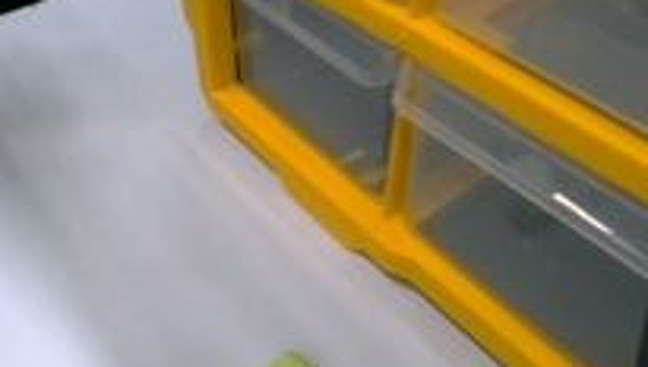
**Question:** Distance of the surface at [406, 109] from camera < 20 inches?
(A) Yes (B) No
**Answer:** A

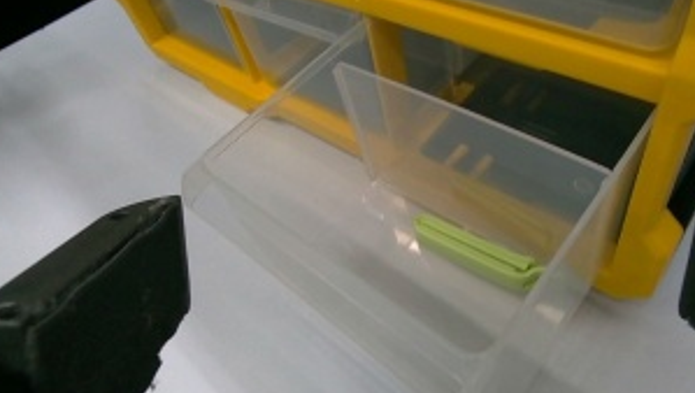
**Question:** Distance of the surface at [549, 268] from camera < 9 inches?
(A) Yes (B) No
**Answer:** A

